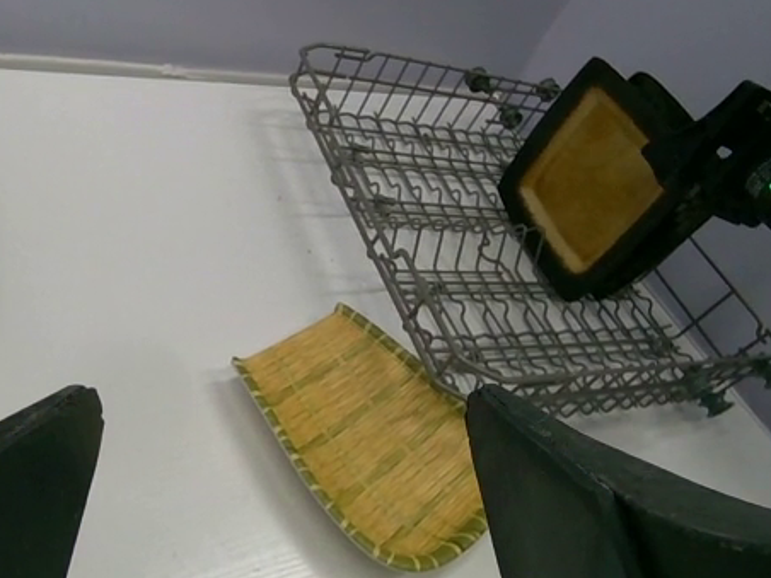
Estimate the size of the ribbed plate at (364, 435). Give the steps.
Physical size: about 21.0 cm
Edge pixels: (311, 324), (454, 558)
Size in pixels = sqrt((454 - 311)^2 + (558 - 324)^2) = 274 px
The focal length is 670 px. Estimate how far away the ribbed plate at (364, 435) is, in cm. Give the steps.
Distance = focal length * physical size / size in pixels = 670 * 21.0 / 274 = 51.4 cm
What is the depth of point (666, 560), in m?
0.068
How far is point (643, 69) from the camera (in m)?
0.860
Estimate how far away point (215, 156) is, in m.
0.679
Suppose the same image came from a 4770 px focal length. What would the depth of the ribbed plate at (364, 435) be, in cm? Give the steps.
Distance = focal length * physical size / size in pixels = 4770 * 21.0 / 274 = 365.6 cm
